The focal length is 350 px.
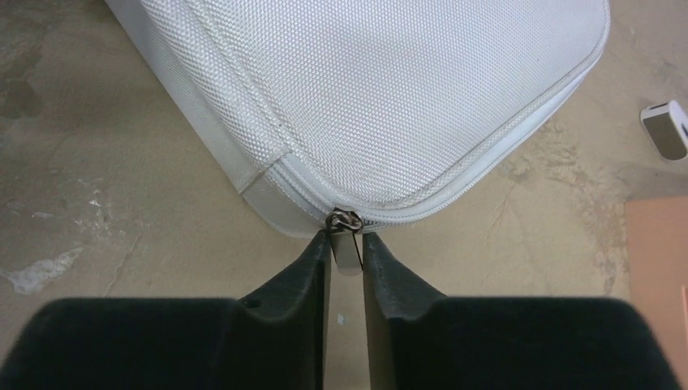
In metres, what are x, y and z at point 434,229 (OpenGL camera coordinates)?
(0.061, -0.021, -0.259)

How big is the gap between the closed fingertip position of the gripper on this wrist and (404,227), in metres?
0.11

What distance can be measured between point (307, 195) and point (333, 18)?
6.7 cm

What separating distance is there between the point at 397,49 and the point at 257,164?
0.07 metres

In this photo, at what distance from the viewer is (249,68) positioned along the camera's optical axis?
0.12 m

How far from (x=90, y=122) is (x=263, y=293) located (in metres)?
0.16

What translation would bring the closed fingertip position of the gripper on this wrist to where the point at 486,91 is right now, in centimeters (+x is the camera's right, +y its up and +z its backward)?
(6.3, 6.4, -0.9)

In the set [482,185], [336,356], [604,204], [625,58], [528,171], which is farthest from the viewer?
[625,58]

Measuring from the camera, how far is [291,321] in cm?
6.5

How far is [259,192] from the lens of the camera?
155 mm

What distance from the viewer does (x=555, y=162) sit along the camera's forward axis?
0.32 meters

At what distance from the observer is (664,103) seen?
380mm

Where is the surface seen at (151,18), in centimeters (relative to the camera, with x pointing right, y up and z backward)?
(-7.1, 6.5, -12.3)

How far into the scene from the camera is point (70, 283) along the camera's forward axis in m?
0.17

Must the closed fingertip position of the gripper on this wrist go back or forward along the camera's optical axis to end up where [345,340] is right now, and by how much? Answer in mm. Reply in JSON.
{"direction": "forward", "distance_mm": 72}

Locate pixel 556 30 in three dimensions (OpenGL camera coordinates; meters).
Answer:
(0.107, 0.088, -0.181)

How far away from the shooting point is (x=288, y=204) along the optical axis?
5.50 inches

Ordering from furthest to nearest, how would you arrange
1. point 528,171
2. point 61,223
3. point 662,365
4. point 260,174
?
point 528,171, point 61,223, point 260,174, point 662,365

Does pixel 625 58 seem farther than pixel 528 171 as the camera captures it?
Yes

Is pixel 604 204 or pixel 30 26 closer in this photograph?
pixel 30 26

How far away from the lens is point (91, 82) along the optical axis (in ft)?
0.59

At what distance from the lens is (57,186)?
169 mm

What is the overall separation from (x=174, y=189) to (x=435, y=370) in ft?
0.59

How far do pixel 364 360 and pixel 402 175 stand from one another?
141 mm

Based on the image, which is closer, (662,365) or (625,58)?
(662,365)

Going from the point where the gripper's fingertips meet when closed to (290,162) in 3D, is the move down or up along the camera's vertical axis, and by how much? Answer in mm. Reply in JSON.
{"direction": "up", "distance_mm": 29}

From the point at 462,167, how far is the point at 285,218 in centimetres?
8.4
